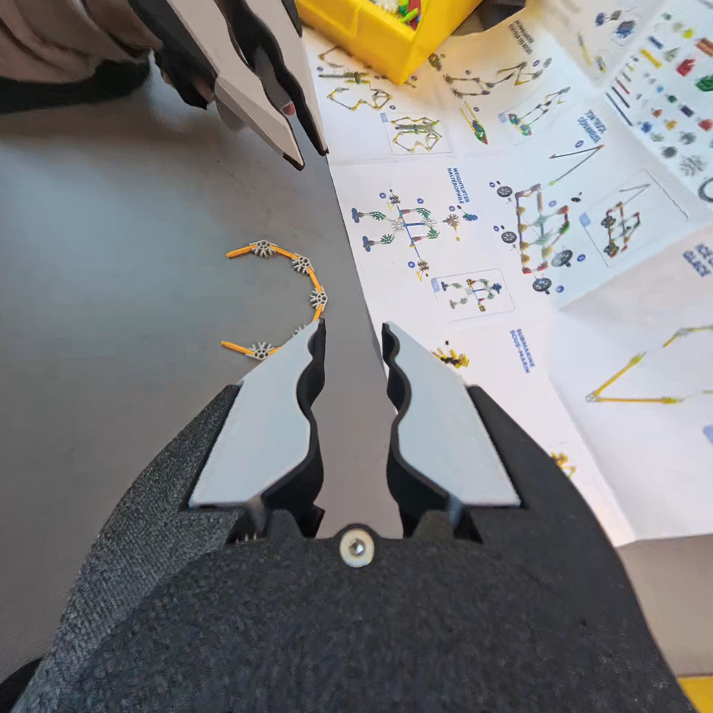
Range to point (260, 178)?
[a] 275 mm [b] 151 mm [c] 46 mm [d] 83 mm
a
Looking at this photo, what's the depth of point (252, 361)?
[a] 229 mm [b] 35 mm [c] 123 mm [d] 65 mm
a
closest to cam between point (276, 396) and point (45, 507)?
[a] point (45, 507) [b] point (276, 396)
b
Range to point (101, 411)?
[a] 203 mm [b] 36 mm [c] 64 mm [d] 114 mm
a
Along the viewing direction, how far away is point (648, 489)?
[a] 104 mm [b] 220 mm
b
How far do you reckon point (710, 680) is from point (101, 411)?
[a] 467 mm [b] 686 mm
a
